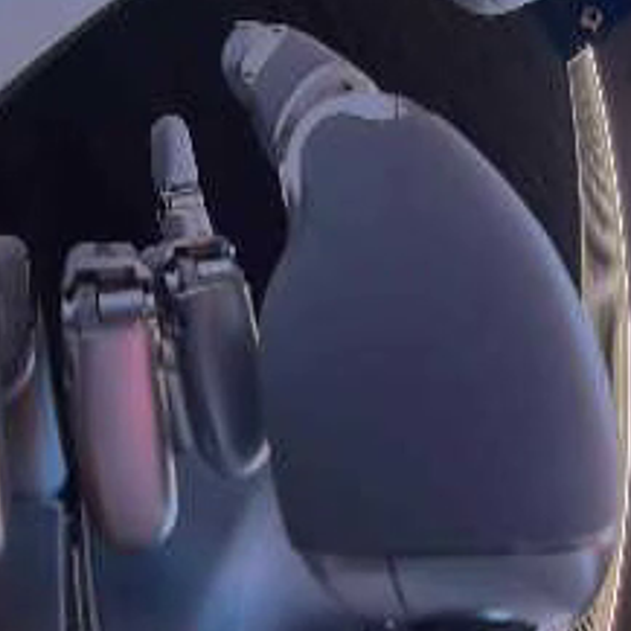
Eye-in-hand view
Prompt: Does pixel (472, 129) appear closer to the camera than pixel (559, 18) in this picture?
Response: yes

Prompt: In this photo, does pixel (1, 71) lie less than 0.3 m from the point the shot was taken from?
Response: yes

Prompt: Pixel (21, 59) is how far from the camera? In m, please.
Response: 0.18

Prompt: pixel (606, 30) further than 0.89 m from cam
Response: yes

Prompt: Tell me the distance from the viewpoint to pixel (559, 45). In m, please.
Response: 2.06

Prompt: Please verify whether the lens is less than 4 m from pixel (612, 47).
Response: yes

